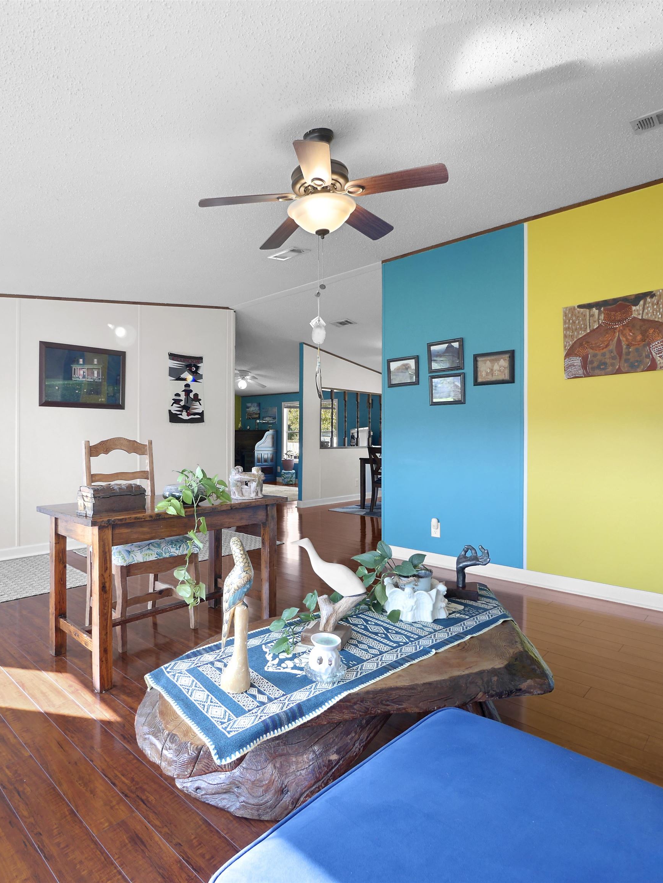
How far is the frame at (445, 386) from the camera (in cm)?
410.3
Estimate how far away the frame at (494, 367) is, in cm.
382.6
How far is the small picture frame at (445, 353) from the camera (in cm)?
409.0
